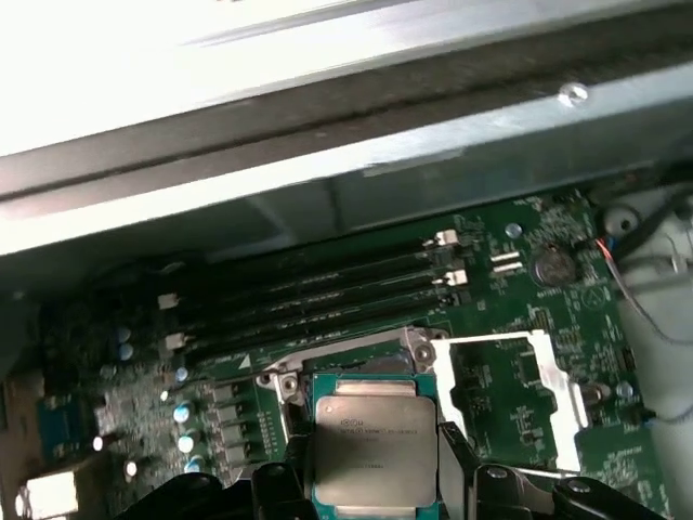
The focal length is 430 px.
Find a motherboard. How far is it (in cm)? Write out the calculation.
Position in the image: (186, 362)
Edge pixels: (43, 351), (630, 351)
Span in the image = 630 − 43 = 587 px
Real span ≈ 30.6 cm
Depth = focal length × real span ÷ span in the image = 430 × 30.6 ÷ 587 = 22.4 cm
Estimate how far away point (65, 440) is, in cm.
21.9
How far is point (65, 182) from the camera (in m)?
0.08
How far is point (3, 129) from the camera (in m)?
0.26
